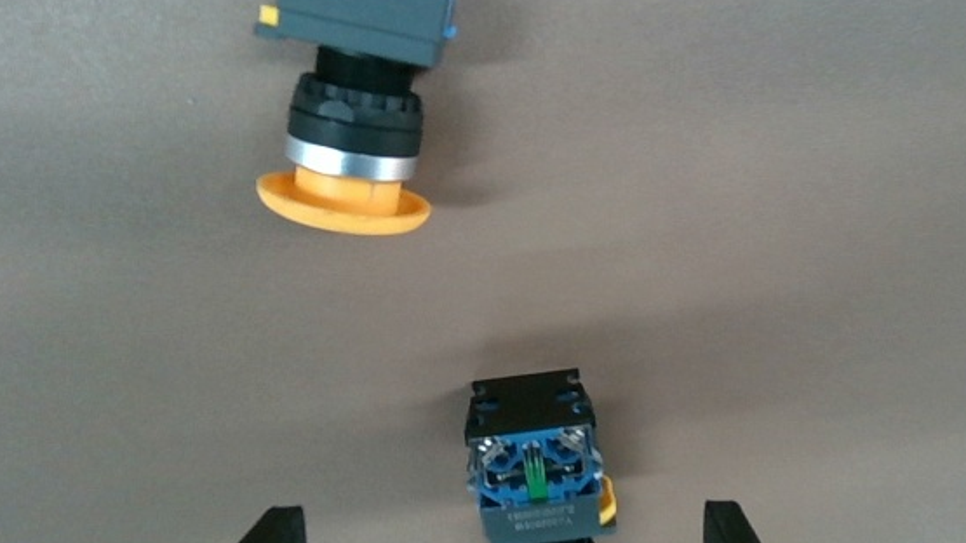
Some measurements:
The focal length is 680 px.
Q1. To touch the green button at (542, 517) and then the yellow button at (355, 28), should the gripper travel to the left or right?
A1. left

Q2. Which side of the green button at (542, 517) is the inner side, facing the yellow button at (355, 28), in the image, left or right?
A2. left

